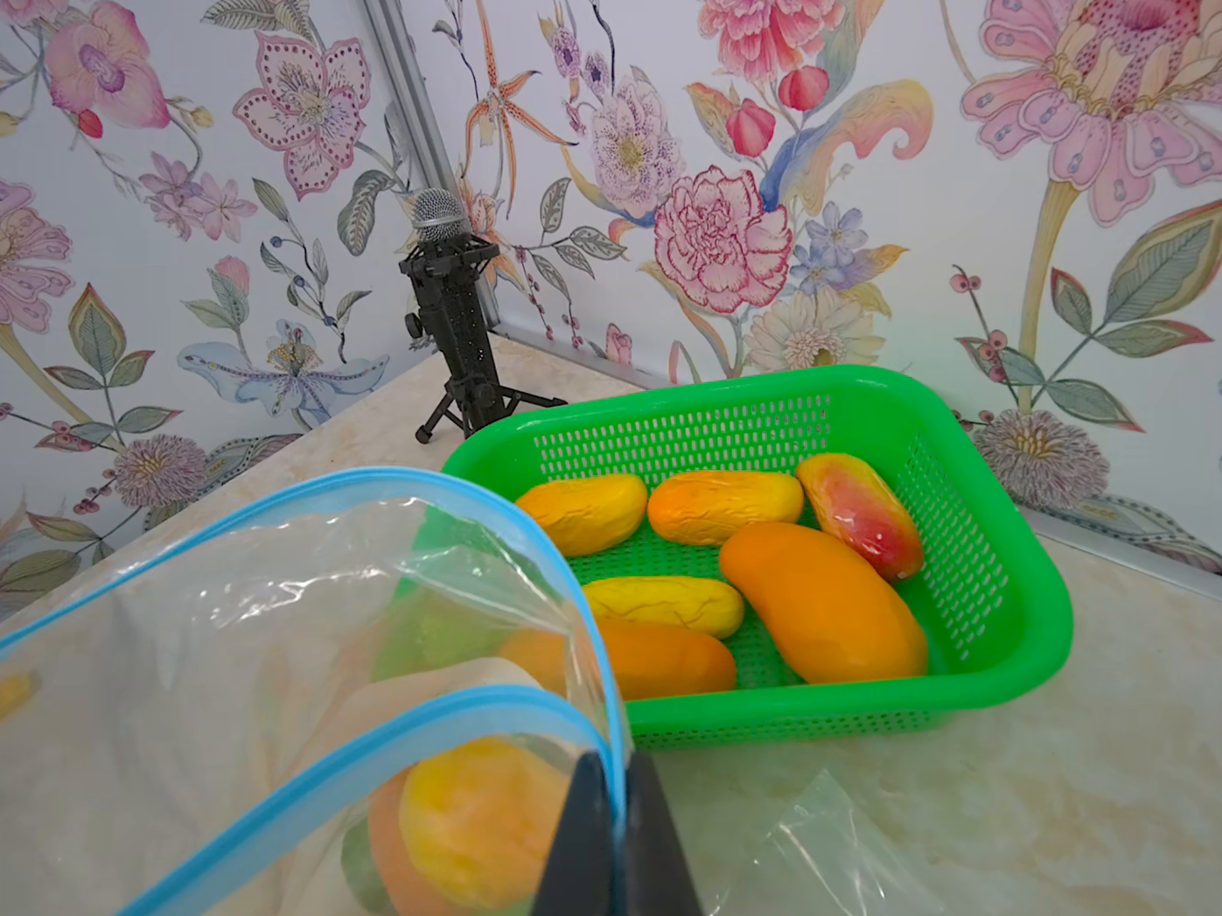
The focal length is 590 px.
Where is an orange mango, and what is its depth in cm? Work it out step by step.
Location: (859, 509)
Endpoints: (815, 456), (907, 577)
Apparent size = √((907 − 815)² + (577 − 456)²) = 152 px
Real size ≈ 10.5 cm
Depth = focal length × real size / apparent size = 590 × 10.5 / 152 = 40.8 cm
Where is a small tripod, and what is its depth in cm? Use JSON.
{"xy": [445, 265], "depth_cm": 51.3}
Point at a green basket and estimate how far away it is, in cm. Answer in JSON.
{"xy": [988, 600], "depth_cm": 33.1}
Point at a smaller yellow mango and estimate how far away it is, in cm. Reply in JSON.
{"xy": [590, 513], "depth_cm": 45.8}
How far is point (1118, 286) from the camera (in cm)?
36.2
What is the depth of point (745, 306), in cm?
56.0
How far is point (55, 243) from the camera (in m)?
0.57
